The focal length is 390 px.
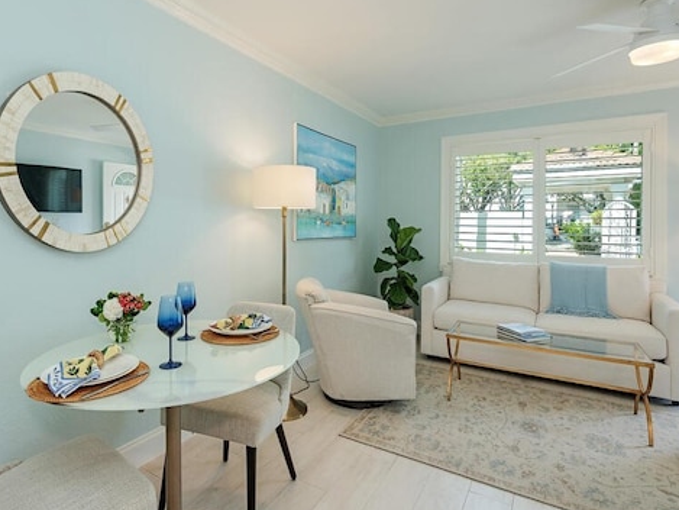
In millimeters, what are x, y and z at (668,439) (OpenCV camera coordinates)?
(1856, 1039, 2571)

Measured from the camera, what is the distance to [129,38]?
180 centimetres

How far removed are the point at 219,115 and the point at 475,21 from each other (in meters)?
1.71

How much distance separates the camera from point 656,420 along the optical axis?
2.81m

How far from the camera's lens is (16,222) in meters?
1.41

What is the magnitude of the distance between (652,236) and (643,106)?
1.16m

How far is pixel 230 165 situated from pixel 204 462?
1.74 m

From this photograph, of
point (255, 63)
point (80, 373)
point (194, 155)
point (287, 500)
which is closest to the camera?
point (80, 373)

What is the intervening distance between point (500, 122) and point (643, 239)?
1.65 meters

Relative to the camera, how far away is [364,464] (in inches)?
85.0

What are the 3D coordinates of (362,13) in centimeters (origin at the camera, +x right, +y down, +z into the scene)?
(13, -146, 230)

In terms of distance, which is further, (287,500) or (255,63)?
(255,63)

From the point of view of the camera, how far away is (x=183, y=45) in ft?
6.90

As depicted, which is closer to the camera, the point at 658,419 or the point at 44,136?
the point at 44,136

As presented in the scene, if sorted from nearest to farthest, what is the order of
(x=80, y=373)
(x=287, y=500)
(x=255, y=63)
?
1. (x=80, y=373)
2. (x=287, y=500)
3. (x=255, y=63)

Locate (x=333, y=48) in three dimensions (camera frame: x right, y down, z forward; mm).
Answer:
(-54, -1509, 2762)

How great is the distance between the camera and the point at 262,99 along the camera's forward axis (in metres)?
2.77

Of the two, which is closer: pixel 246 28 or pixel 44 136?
pixel 44 136

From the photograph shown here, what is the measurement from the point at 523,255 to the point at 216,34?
351cm

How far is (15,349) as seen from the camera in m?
1.46

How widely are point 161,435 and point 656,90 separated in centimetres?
471

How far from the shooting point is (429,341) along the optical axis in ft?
12.2

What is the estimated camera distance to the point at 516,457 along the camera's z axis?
7.56ft
